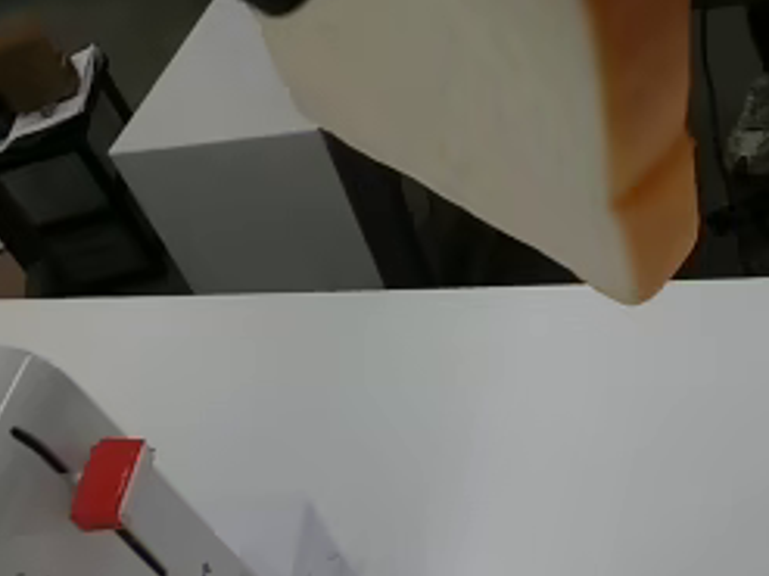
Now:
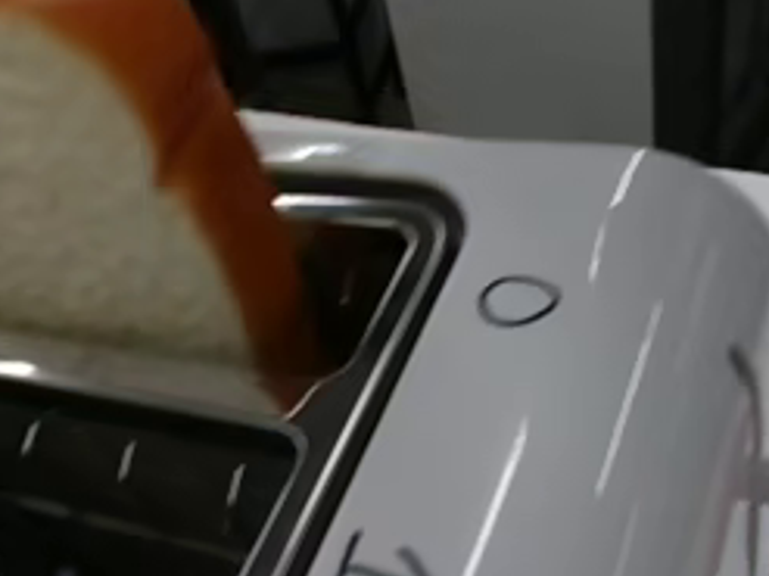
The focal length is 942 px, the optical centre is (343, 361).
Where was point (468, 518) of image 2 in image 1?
out of view
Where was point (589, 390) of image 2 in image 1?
out of view
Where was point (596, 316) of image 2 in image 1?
out of view
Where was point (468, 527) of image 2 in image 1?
out of view
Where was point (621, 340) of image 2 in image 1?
out of view
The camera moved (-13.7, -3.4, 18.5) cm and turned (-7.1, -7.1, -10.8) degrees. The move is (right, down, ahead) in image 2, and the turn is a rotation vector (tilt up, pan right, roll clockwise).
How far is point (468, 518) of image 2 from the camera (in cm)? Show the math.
In image 1: out of view, so can't triangulate
Depth by eye ≈ 13.5 cm
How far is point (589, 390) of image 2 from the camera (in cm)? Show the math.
In image 1: out of view, so can't triangulate
Depth by eye ≈ 14.4 cm
